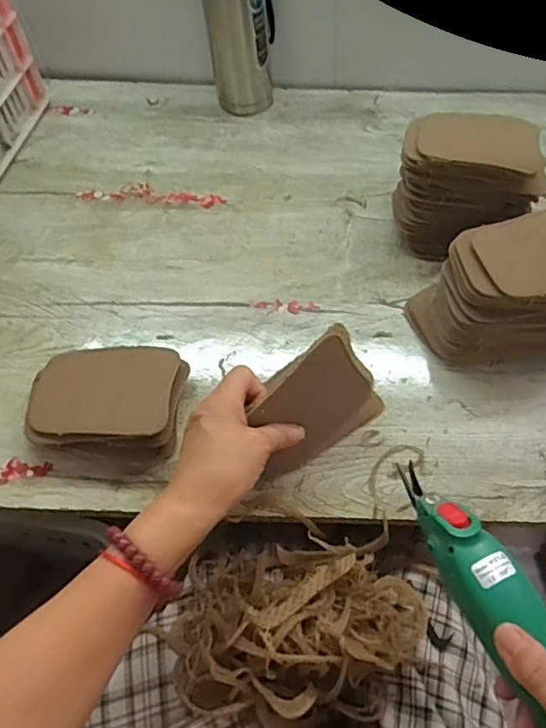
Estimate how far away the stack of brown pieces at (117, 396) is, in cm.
47.7
